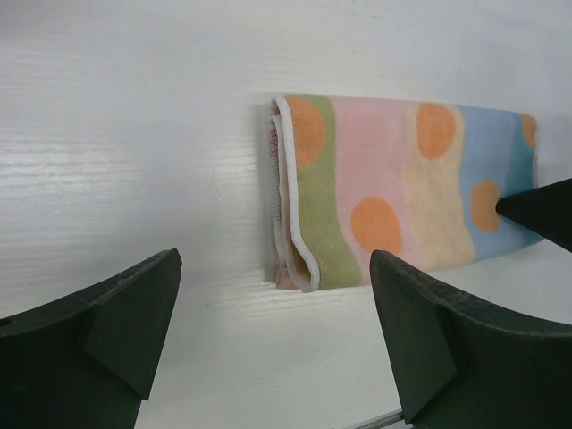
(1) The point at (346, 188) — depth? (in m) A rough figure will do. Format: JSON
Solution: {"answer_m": 0.23}
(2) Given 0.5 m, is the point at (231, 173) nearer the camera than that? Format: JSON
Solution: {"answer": true}
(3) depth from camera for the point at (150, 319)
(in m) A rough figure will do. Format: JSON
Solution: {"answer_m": 0.12}
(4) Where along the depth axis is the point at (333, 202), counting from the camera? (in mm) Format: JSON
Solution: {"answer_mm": 229}
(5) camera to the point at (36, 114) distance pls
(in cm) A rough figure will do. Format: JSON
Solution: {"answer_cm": 18}
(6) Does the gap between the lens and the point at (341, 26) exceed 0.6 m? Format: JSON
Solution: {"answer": false}
